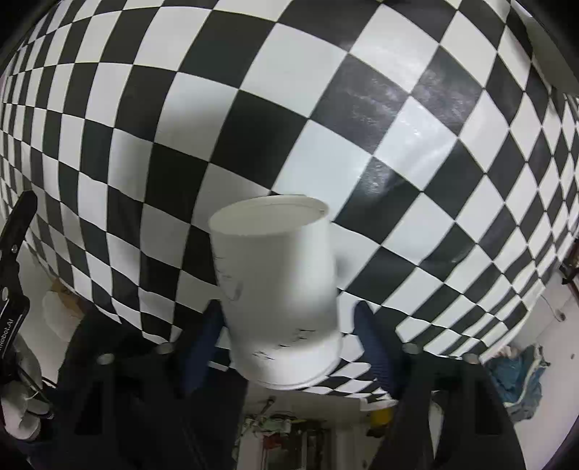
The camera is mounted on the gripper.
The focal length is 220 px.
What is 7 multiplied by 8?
7 multiplied by 8 is 56.
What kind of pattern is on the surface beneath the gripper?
A black-and-white checkered pattern
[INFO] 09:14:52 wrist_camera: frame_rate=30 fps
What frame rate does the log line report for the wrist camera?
The log line reports a frame rate of 30 fps.
How far off is the point at column 244, row 174 from whoever took this picture in inches? No need to be exact. Just the number.
4
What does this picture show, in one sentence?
A white, tapered cup-like object sits between the dark fingers of a gripper on a black-and-white checkered surface.
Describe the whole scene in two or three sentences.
A wide-angle camera looks down at a glossy checkered surface with a white, tapered object on it. Two dark, blurry gripper fingers reach in from the bottom of the view, on either side of the object. Beyond the edge of the surface there is a pale floor with some clutter, including something blue on the right.
Please report the distance between the lens and the inverted white paper cup @ column 277, row 286. I need it in inches. No need to be exact. Just the number.
3
